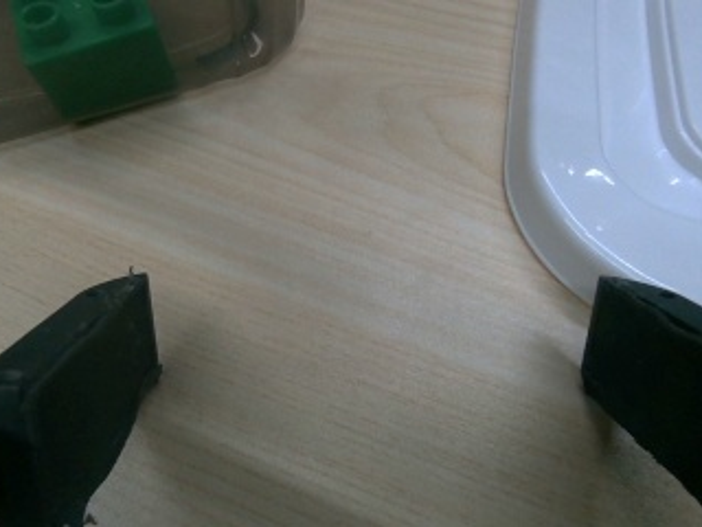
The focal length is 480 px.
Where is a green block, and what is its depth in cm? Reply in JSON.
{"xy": [93, 49], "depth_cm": 11.3}
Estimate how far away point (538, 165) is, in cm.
10.7
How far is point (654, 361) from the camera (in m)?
0.071
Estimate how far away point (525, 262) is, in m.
0.110
